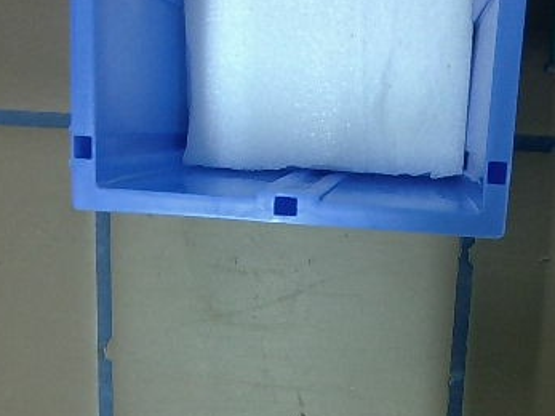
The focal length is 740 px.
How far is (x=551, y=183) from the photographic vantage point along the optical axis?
0.455 meters

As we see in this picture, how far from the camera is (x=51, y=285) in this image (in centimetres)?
51.9

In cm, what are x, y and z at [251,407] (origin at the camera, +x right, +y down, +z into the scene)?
(-1.8, 13.7, 50.5)

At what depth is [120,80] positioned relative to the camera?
380 mm

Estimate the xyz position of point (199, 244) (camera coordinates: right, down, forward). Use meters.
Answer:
(-0.051, 0.024, 0.498)

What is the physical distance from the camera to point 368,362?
19.19 inches

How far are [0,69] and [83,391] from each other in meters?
0.219

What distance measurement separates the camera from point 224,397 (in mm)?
508

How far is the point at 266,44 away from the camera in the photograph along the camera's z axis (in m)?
0.442

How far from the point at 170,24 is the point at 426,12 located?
5.68 inches

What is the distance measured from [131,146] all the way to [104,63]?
0.161ft

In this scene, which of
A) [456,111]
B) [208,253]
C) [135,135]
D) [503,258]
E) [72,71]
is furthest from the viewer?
[208,253]

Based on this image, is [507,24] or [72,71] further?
[72,71]

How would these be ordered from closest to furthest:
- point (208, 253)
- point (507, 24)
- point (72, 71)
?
point (507, 24)
point (72, 71)
point (208, 253)

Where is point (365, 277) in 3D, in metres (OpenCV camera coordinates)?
(0.057, 0.045, 0.482)

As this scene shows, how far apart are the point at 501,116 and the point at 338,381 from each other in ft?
0.788

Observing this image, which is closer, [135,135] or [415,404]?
[135,135]

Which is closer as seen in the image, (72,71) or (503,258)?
(72,71)

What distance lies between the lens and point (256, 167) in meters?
0.451

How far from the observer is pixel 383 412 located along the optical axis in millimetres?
489

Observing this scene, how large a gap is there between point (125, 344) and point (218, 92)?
0.187 m

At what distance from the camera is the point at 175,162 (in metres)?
0.453

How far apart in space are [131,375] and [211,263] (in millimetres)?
98
